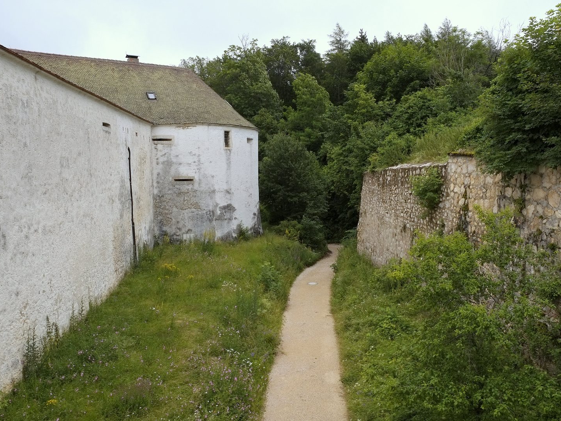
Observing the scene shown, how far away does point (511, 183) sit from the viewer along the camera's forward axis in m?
5.75

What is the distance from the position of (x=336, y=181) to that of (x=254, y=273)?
890 cm

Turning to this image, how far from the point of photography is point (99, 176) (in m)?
9.91

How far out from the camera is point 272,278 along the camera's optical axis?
42.3 ft

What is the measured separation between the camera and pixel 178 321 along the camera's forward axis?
357 inches

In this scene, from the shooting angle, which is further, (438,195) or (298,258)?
(298,258)

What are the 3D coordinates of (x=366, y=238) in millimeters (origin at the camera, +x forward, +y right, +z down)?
(15390, 3269, 1056)

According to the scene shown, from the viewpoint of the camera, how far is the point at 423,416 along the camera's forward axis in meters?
4.41

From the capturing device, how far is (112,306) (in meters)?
9.68

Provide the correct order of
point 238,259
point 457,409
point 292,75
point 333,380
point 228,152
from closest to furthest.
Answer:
point 457,409 → point 333,380 → point 238,259 → point 228,152 → point 292,75

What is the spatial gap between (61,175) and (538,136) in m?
7.87

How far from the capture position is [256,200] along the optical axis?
63.3ft

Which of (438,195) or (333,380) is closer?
(333,380)

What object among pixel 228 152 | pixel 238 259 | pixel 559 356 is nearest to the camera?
pixel 559 356

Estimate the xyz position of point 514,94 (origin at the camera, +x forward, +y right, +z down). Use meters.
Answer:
(5.28, 3.09, -1.52)

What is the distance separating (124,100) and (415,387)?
16606 millimetres

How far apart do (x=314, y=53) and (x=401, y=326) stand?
1403 inches

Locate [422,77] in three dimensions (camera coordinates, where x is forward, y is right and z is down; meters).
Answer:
(21.10, 7.42, -6.97)

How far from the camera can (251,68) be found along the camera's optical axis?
31.2 meters

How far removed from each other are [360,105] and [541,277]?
17.8 m

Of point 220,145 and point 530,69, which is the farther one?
point 220,145

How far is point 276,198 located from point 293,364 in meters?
14.4

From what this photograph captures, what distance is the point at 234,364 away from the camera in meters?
7.33
